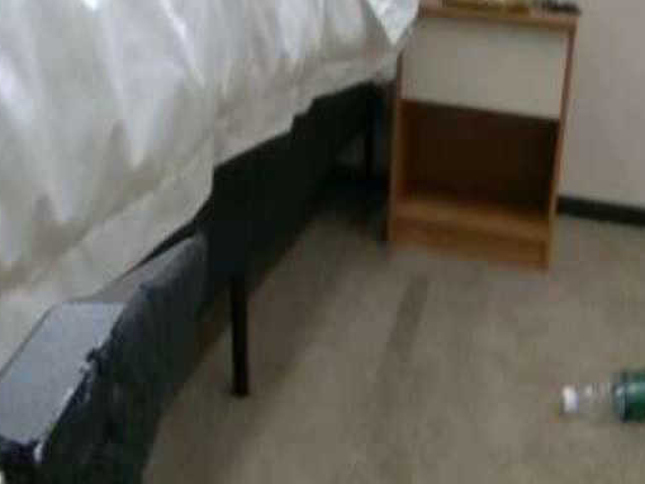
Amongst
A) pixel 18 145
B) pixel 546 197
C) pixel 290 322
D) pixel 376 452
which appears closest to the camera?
pixel 18 145

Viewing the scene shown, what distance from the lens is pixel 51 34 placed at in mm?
404

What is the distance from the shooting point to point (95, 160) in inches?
17.72

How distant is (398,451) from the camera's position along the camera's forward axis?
0.923 m

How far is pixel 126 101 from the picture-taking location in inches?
18.65

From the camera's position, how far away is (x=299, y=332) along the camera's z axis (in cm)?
121.6

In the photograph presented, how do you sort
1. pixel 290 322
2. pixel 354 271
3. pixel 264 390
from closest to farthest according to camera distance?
pixel 264 390
pixel 290 322
pixel 354 271

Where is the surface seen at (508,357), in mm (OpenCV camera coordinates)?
(354, 165, 1140)

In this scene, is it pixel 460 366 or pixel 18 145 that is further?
pixel 460 366

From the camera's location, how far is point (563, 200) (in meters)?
1.797

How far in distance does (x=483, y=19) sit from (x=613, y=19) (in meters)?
0.540

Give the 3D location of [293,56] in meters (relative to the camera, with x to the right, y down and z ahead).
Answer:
(-0.035, -0.179, 0.811)

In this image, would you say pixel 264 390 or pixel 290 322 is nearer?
pixel 264 390

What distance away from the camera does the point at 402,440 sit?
3.102 feet

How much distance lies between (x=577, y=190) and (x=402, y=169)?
0.574m

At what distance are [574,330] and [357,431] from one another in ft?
1.769

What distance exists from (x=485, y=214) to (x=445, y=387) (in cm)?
58.9

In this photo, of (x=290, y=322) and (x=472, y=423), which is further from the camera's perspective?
(x=290, y=322)

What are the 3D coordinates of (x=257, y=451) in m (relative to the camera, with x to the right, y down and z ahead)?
(-0.094, 0.233, 0.926)

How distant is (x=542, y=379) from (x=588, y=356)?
0.135 m

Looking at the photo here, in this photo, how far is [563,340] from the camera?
47.02 inches

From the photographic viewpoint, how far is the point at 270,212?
1000mm

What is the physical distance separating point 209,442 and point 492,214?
902mm
